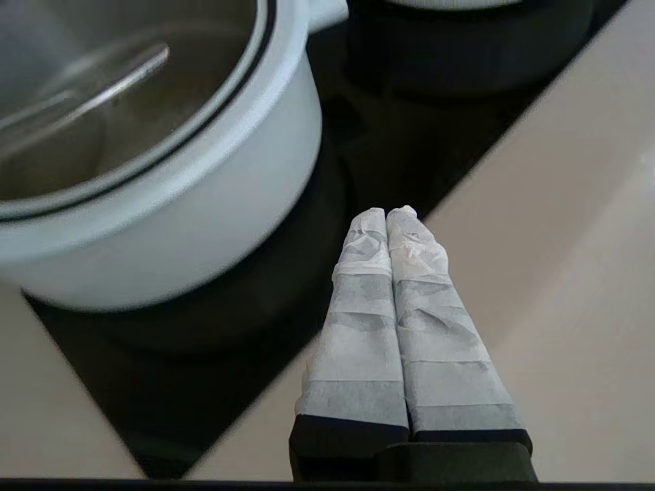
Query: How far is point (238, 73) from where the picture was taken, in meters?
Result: 0.288 meters.
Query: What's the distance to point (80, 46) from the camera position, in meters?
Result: Roughly 0.468 meters.
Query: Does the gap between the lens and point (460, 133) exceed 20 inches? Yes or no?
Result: No
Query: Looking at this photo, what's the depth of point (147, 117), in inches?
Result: Approximately 17.8 inches.
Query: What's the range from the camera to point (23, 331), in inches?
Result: Estimated at 14.5 inches.
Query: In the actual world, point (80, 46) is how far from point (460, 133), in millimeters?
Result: They're about 396 millimeters apart.
